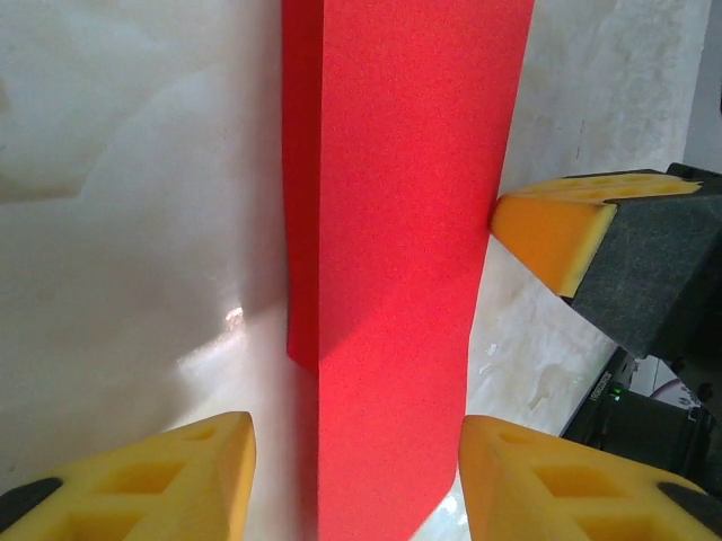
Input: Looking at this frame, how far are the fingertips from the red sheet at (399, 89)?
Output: 0.083 m.
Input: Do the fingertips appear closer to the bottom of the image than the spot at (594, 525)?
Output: No.
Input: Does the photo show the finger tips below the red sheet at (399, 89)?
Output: Yes.
